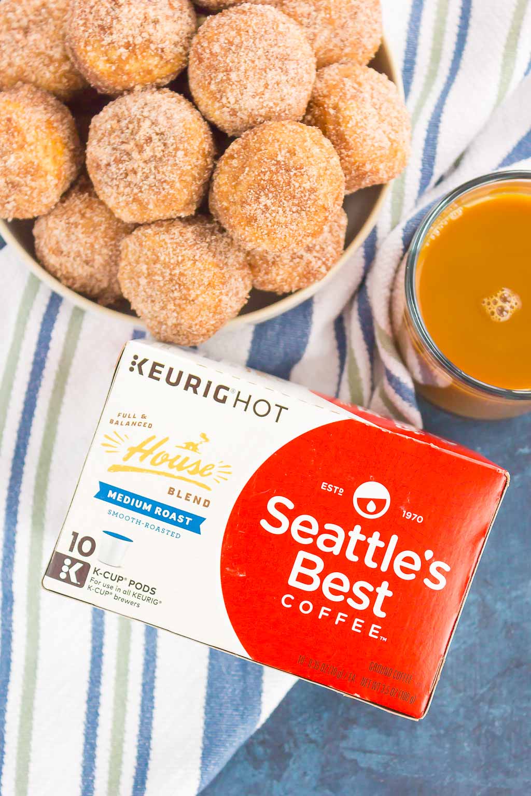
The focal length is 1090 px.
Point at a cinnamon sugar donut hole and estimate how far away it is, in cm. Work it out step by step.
Pixel: (278, 187)
Opposite edges: (227, 228), (330, 144)
Apparent size = sqrt((330 - 227)^2 + (228 - 144)^2) = 133 px
Real size: about 5.3 cm
Distance from the camera = focal length * real size / apparent size = 1090 * 5.3 / 133 = 43.4 cm
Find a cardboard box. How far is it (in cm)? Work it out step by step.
Pixel: (275, 525)
Opposite edges: (87, 458), (466, 592)
Apparent size = sqrt((466 - 87)^2 + (592 - 458)^2) = 402 px
Real size: about 16.1 cm
Distance from the camera = focal length * real size / apparent size = 1090 * 16.1 / 402 = 43.7 cm
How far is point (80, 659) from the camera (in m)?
0.566
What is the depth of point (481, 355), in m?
0.514
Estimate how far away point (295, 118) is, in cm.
44.7
